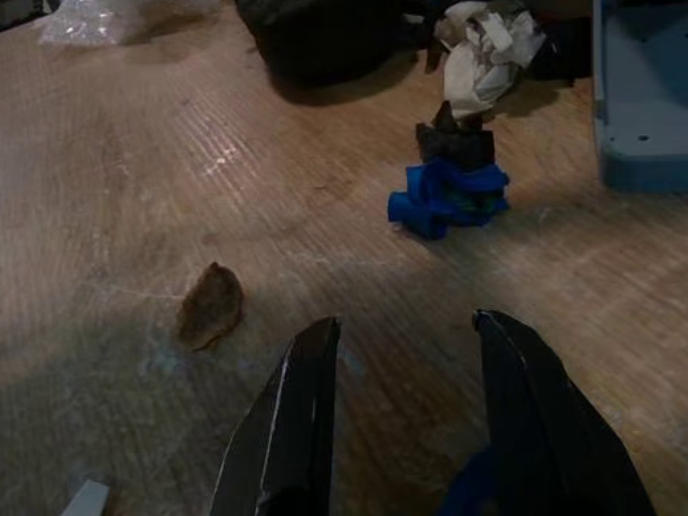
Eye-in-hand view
How far back from the lens is the spot at pixel x=31, y=317, in cm?
=> 19.3 centimetres.
distance camera the crumpled white paper at pixel x=485, y=52
I need it in cm.
=> 18.7 centimetres.
The spot at pixel x=147, y=183 vs the small brown scrap at pixel x=212, y=304: is the first one farther from the camera? Write 1 for yes and 0 for no.
=> 1
The spot at pixel x=74, y=374 closer than the spot at pixel x=227, y=492? Write 1 for yes and 0 for no.
=> 0
When you look at this photo, can you tell me which of the two, the spot at pixel x=110, y=37 or the spot at pixel x=41, y=433, is positioned farther away from the camera that took it?
=> The spot at pixel x=110, y=37.
